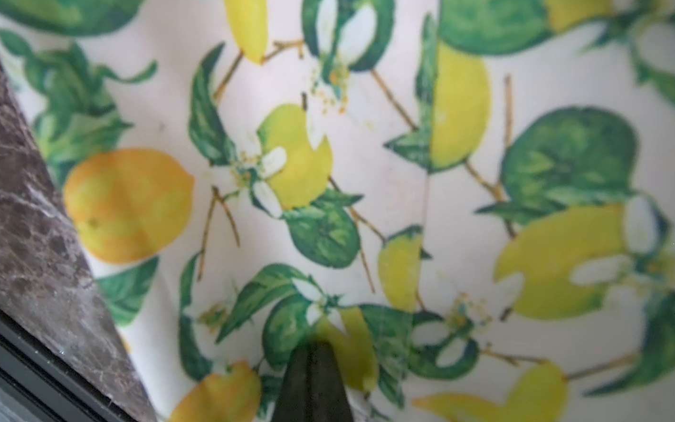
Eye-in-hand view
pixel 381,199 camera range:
74 mm.
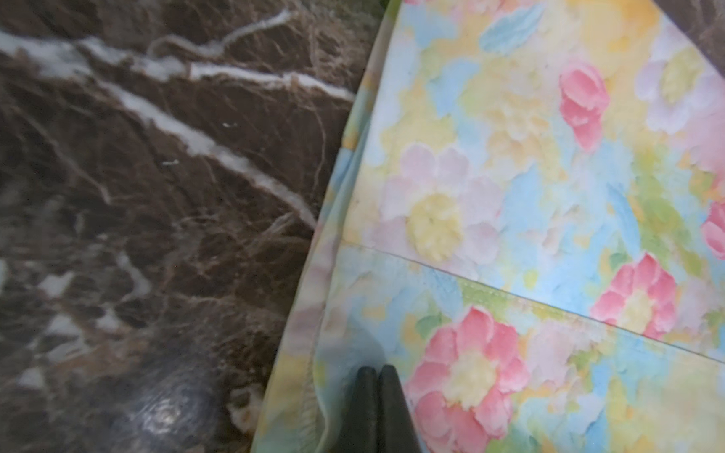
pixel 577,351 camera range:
112 mm.
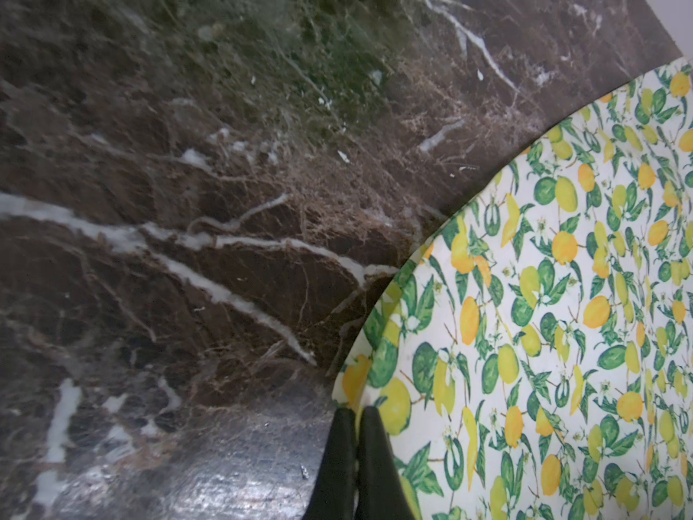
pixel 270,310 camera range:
134 mm.
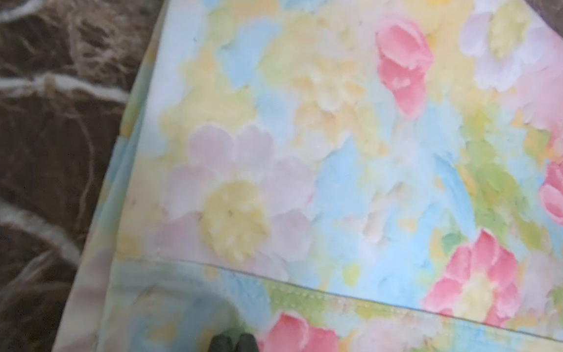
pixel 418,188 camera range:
129 mm.
